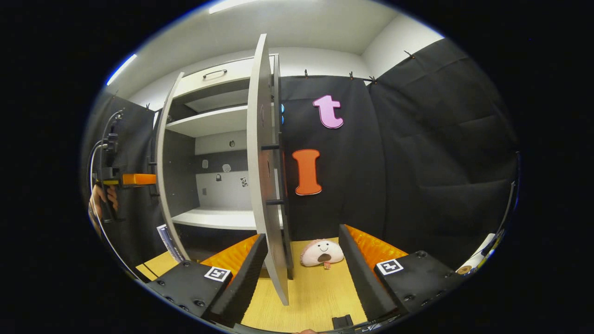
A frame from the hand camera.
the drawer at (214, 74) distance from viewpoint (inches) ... 11
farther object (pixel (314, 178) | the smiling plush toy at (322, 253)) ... pixel (314, 178)
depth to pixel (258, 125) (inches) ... 6
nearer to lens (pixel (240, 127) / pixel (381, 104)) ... pixel (240, 127)
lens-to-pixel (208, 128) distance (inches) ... 15
